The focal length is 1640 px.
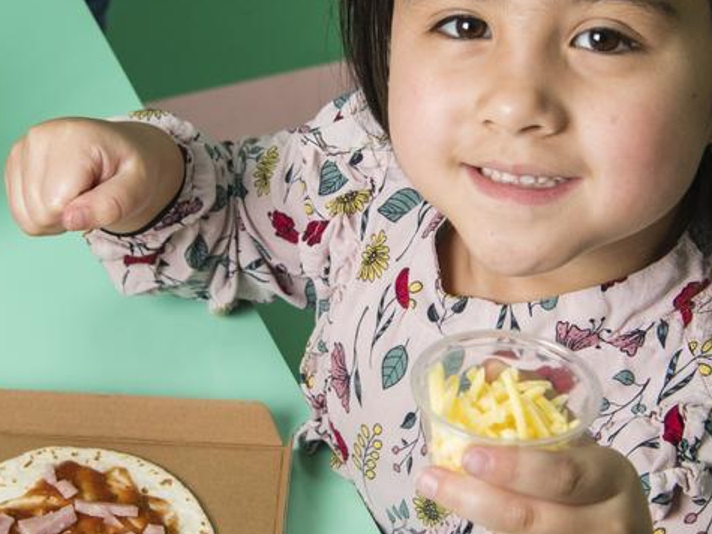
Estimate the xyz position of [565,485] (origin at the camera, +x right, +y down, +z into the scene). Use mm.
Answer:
(98, 103, 789)

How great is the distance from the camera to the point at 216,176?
1317 millimetres

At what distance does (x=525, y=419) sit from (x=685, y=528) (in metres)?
0.22

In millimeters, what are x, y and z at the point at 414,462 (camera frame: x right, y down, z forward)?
(41, 141, 1189)

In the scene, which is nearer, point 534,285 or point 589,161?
point 589,161

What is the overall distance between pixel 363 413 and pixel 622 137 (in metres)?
0.35

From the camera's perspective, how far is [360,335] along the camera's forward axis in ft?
4.12

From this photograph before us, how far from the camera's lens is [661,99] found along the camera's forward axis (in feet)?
3.25

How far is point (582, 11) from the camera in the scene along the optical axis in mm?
983

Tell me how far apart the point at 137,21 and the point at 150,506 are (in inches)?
76.0

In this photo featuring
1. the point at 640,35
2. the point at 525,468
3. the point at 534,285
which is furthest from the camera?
the point at 534,285

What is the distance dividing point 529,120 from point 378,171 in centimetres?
33

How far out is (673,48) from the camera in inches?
39.2

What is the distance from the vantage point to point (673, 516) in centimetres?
101

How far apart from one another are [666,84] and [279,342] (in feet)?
4.59

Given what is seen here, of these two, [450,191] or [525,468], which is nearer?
[525,468]

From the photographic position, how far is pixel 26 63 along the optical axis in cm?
142

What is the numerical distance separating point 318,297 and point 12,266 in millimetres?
252

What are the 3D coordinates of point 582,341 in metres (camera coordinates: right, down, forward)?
(0.15, 0.05, 1.13)

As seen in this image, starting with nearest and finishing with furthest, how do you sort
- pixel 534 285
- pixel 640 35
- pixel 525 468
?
pixel 525 468 → pixel 640 35 → pixel 534 285

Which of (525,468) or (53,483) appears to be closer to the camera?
(525,468)

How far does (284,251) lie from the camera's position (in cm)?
132

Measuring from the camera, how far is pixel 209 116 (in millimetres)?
2722
